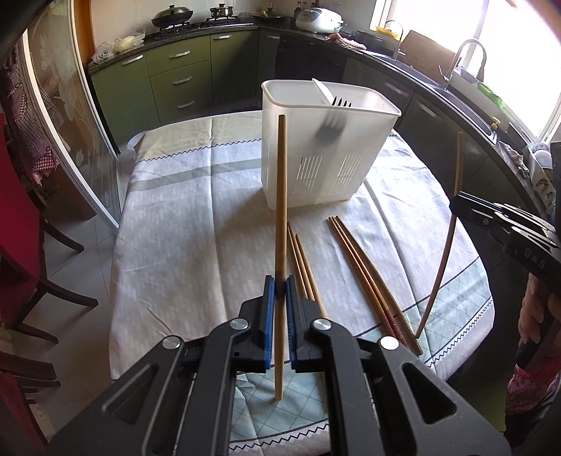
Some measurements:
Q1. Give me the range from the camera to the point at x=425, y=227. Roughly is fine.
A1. 12 inches

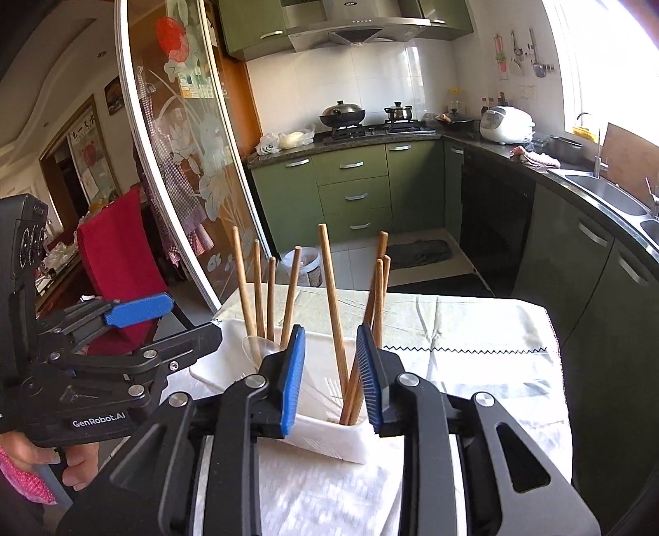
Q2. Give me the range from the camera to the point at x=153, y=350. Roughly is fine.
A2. 4 inches

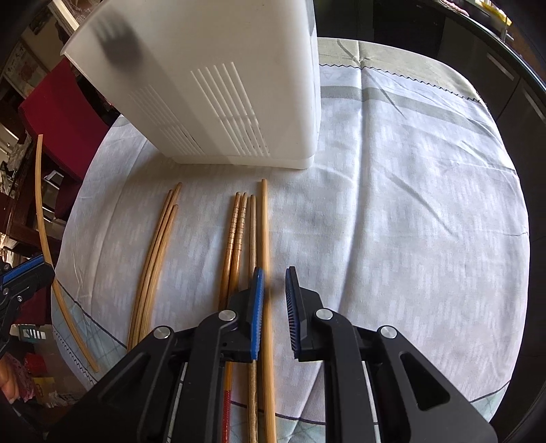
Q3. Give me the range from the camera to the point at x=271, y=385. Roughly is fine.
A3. 4 inches

